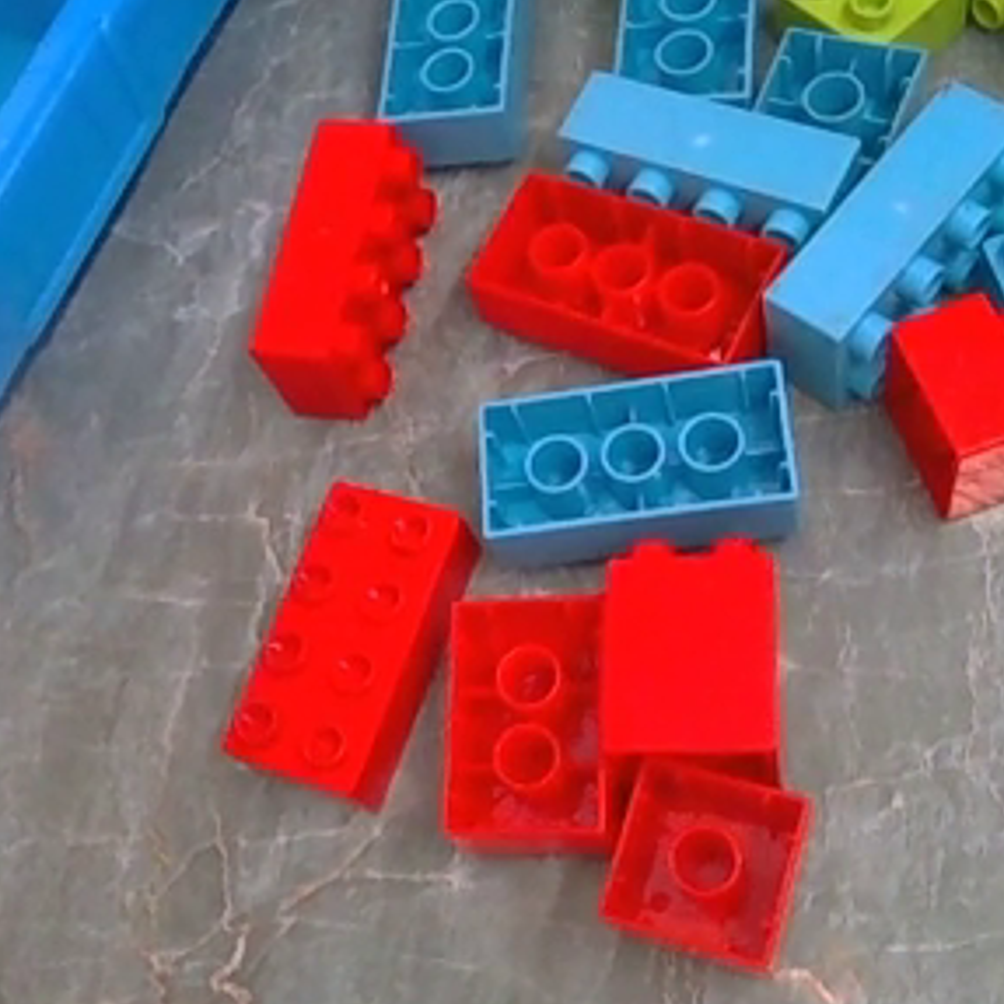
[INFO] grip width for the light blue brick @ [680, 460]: 34 millimetres
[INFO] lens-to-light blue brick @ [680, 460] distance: 281 millimetres
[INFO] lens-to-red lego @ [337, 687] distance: 283 millimetres
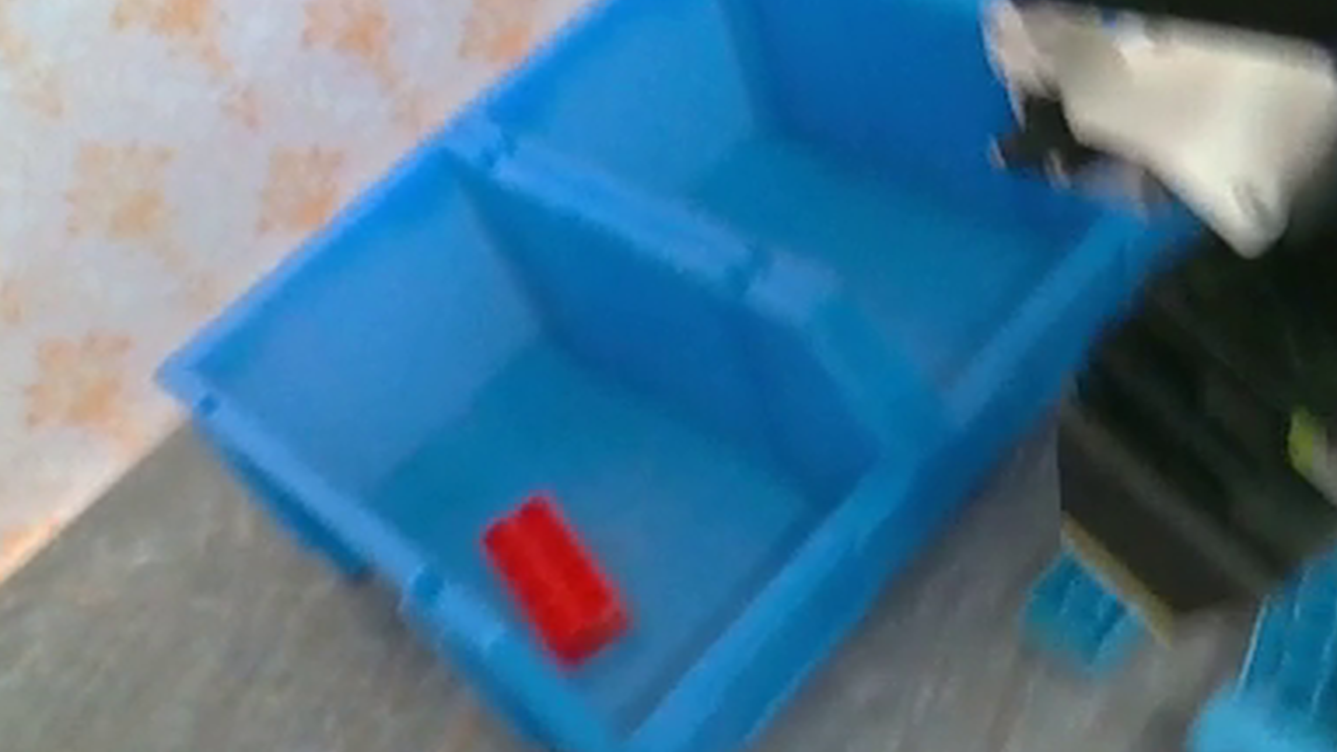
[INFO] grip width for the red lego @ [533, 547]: 32 millimetres
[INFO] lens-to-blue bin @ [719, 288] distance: 452 millimetres
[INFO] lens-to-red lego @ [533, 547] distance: 520 millimetres
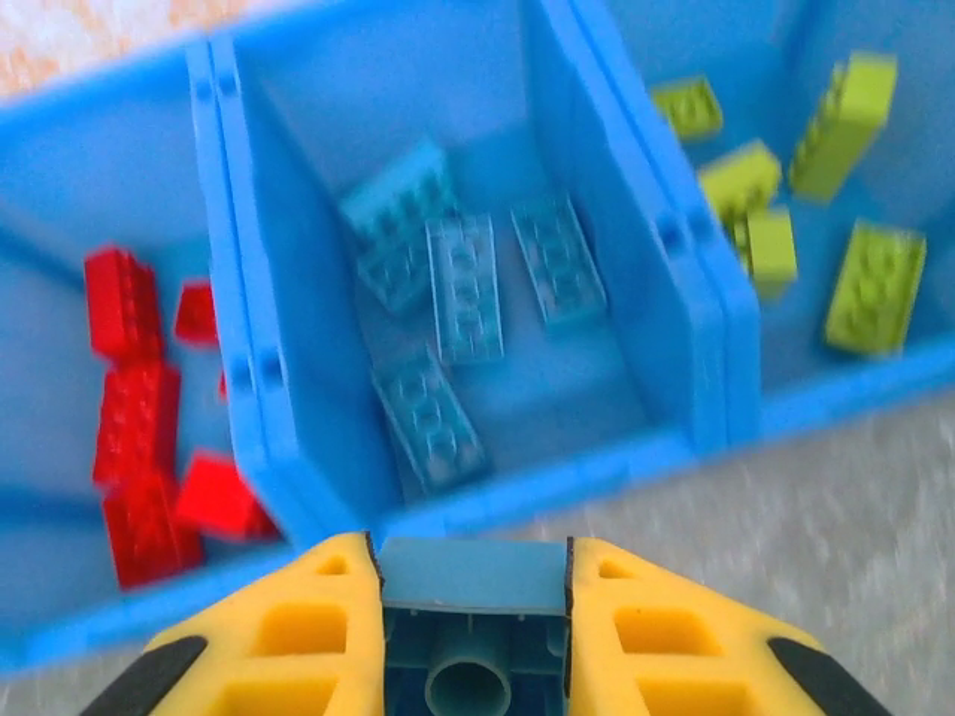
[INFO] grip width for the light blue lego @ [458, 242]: 32 millimetres
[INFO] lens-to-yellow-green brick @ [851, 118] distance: 255 millimetres
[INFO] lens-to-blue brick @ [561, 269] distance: 292 millimetres
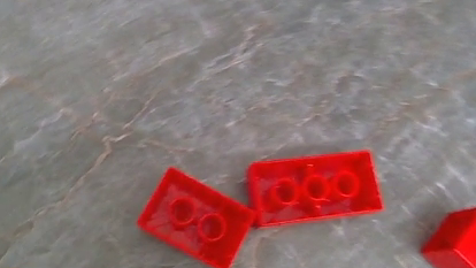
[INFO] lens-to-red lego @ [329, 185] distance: 230 millimetres
